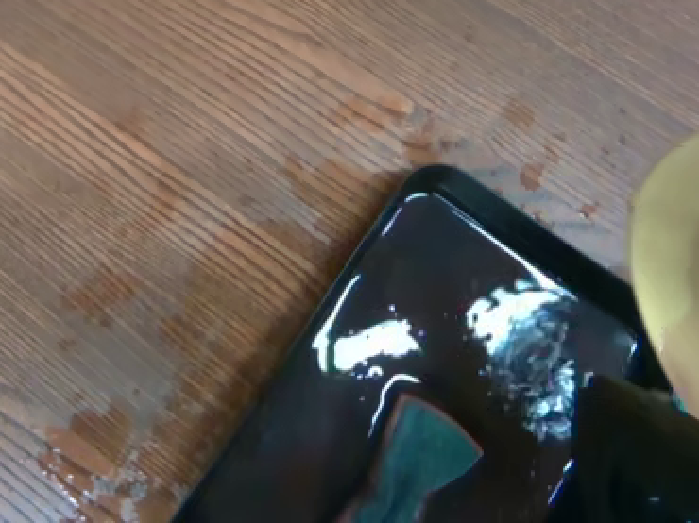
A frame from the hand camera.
alignment offset from the gripper axis to the teal sponge near (422, 452): right: 3.3 inches, then down: 8.8 inches
gap fingertips the black tray near (446, 314): 11.6 inches
the teal sponge near (422, 452) axial distance ahead of gripper: 7.1 inches
